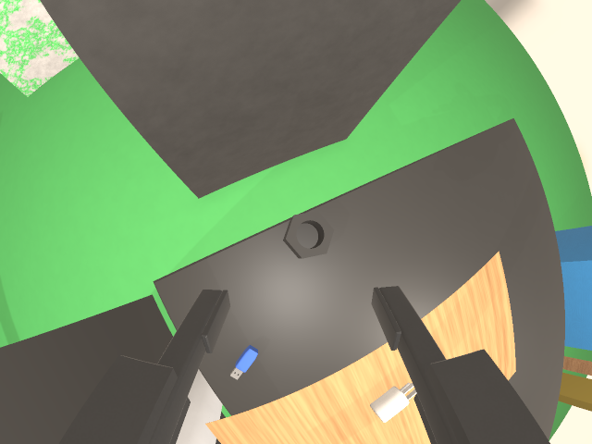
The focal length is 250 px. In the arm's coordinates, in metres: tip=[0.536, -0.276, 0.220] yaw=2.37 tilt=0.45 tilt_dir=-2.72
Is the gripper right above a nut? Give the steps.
Nut: pixel (320, 228)
Where the gripper would land: (276, 276)
Error right in the image ≈ 0.039 m
Error up in the image ≈ 0.043 m
Image right, in the arm's axes = (cos(yaw), sin(yaw)) = (cos(2.37), sin(2.37)) = (-0.717, 0.697)
Image up, in the arm's axes = (-sin(yaw), cos(yaw)) = (-0.697, -0.717)
Move = error right × image right + error up × image up = 0.039 × (-0.717, 0.697) + 0.043 × (-0.697, -0.717) = (-0.058, -0.004) m
Goal = tip + move = (0.536, -0.276) + (-0.058, -0.004) = (0.478, -0.280) m
Distance to move = √((-0.058)² + (-0.004)²) = 0.058 m
Lined up (within 0.02 m)? 0.058 ≥ 0.02, so no
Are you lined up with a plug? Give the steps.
Plug: pixel (244, 362)
Where the gripper would land: (276, 276)
Error right in the image ≈ -0.032 m
Error up in the image ≈ -0.080 m
Image right, in the arm's axes = (cos(yaw), sin(yaw)) = (cos(2.37), sin(2.37)) = (-0.717, 0.697)
Image up, in the arm's axes = (-sin(yaw), cos(yaw)) = (-0.697, -0.717)
Move = error right × image right + error up × image up = -0.032 × (-0.717, 0.697) + (-0.080) × (-0.697, -0.717) = (0.079, 0.035) m
Goal = tip + move = (0.536, -0.276) + (0.079, 0.035) = (0.615, -0.241) m
Distance to move = √(0.079² + 0.035²) = 0.086 m
Lined up (within 0.02 m)? 0.086 ≥ 0.02, so no
